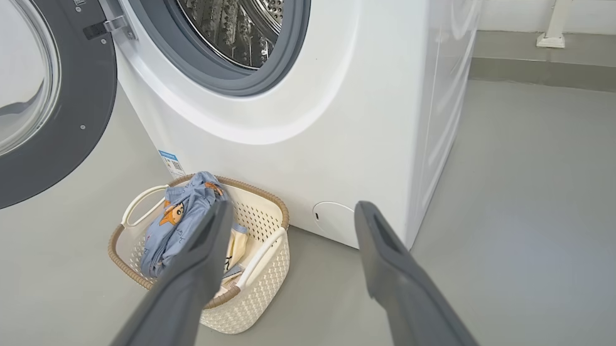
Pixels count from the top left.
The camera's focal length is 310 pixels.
please estimate depth for the basket at pixel 259,286
(1) 177.9 cm (2) 110.7 cm (3) 68.9 cm (4) 42.9 cm

(4)

Where along the depth axis is the surface at 481,299, counting from the camera?
(1) 26.4 cm (2) 47.8 cm

(2)

Estimate the camera's range to the surface at 91,20.
(1) 106.2 cm (2) 44.3 cm (3) 68.6 cm

(2)

Work out how far the surface at 571,24 is from the camera's viewpoint.
(1) 95.2 cm (2) 51.4 cm

(1)

What's the length of the vector from the basket at pixel 259,286 to the surface at 85,308?
(1) 18.7 cm (2) 76.5 cm (3) 37.9 cm (4) 9.3 cm

(3)

camera to the surface at 85,308 distance pls
(1) 54.9 cm (2) 89.0 cm (3) 33.9 cm (4) 20.9 cm

(1)

